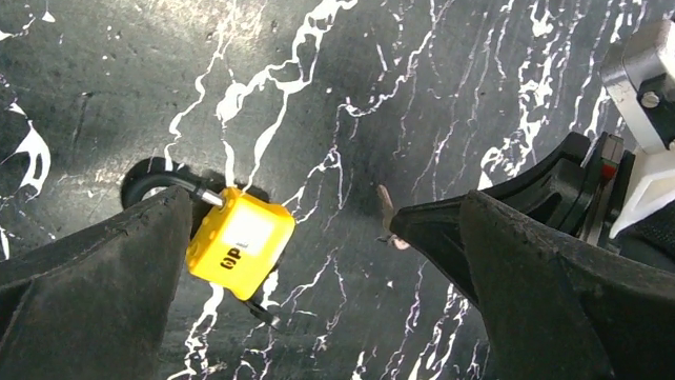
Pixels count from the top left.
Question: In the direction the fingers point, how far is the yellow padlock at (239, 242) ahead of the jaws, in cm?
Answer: Around 2.0 centimetres.

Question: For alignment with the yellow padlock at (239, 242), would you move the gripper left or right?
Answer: Left.

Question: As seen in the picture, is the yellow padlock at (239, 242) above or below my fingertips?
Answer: Below.

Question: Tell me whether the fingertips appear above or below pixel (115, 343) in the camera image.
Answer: Above.

